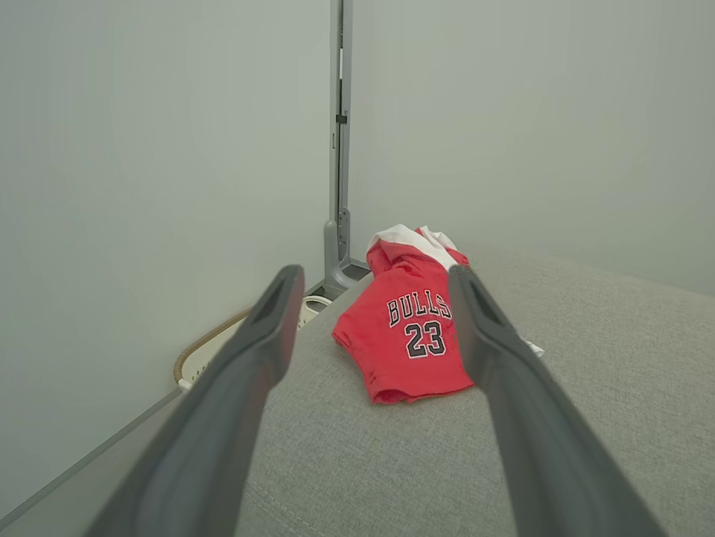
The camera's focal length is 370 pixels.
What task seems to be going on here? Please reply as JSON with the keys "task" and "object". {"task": "handling or folding clothing", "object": "red and white garment"}
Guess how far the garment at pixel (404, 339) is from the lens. 335 millimeters.
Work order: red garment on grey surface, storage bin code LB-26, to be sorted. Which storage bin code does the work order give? Bin code LB-26
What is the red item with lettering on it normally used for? It is normally worn as clothing.
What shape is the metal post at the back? It is long, straight and narrow, standing upright.
